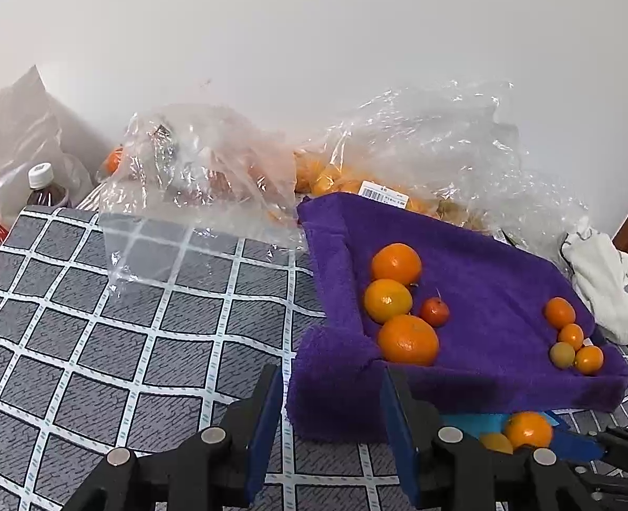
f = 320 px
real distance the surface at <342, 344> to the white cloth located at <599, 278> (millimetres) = 460
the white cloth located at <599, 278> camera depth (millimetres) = 348
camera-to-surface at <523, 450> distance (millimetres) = 142
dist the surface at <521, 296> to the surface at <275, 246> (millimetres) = 288
